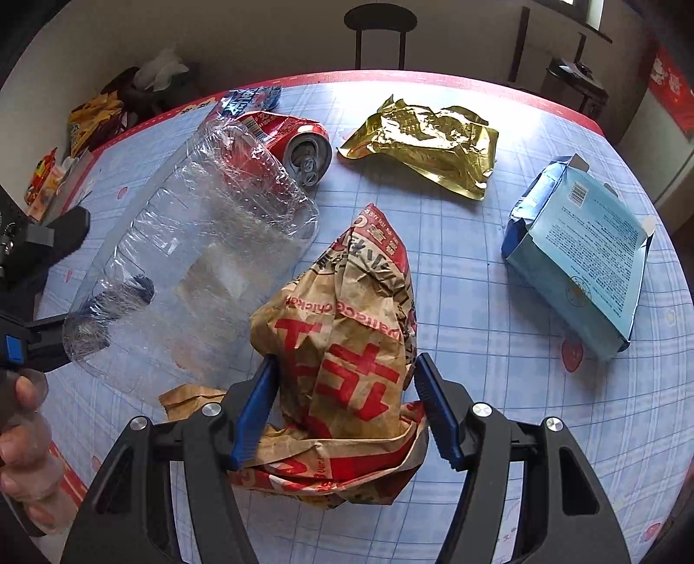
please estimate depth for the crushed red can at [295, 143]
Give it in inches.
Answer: 6.7 inches
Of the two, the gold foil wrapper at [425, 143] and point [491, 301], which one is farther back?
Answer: The gold foil wrapper at [425, 143]
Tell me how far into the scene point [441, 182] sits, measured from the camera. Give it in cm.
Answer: 18.8 centimeters
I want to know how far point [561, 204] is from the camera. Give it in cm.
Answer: 15.9 centimeters
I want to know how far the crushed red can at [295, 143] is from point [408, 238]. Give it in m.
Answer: 0.108 meters
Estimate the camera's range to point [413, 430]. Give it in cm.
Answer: 8.3 centimeters
